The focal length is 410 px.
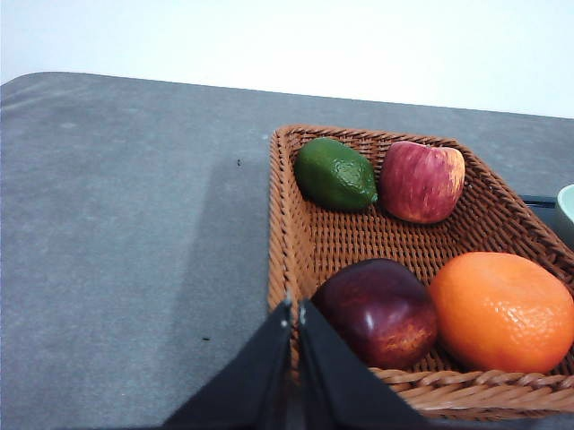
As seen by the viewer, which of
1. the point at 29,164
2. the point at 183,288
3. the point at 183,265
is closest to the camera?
the point at 183,288

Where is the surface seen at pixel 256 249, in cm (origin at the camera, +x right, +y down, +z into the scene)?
(-3.5, 2.9, 33.4)

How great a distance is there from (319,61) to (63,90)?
0.40 meters

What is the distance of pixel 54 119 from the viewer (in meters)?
0.51

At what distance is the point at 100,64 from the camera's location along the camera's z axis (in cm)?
66.7

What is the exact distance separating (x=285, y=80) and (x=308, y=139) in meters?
0.34

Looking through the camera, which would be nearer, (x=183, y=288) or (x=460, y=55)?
(x=183, y=288)

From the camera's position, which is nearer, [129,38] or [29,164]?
[29,164]

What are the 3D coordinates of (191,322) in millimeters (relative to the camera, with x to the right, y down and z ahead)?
(-70, 70, 265)

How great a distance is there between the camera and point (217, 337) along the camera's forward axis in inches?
10.13

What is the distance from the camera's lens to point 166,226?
1.143 ft

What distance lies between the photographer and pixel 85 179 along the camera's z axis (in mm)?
397

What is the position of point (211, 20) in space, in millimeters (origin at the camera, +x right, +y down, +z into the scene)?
(-137, -304, 640)

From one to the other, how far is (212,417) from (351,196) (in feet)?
0.95

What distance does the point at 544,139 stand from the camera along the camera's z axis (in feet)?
2.14

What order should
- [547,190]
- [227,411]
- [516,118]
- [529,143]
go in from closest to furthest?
[227,411] → [547,190] → [529,143] → [516,118]

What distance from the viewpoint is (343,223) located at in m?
0.36

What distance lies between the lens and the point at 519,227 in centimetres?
30.4

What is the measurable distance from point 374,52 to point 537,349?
23.13 inches

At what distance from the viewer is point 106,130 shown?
0.50 m

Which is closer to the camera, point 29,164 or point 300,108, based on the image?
point 29,164

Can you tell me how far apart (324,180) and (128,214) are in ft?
0.57

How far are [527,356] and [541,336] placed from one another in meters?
0.01
